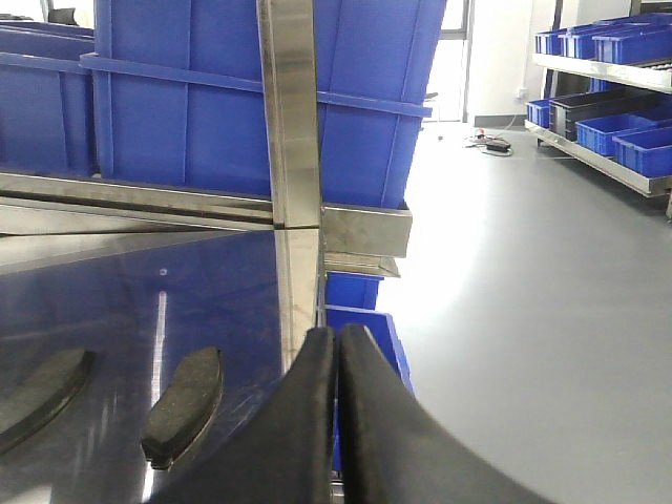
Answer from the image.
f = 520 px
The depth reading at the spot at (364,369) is ten centimetres.
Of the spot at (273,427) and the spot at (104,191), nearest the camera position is the spot at (273,427).
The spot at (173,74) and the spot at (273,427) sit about sixty-seven centimetres from each other.
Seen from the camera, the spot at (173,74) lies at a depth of sixty-seven centimetres.
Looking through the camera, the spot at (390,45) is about sixty-nine centimetres away.
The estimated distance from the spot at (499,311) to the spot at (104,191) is one hundred ninety-one centimetres.
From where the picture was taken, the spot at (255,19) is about sixty-six centimetres away.
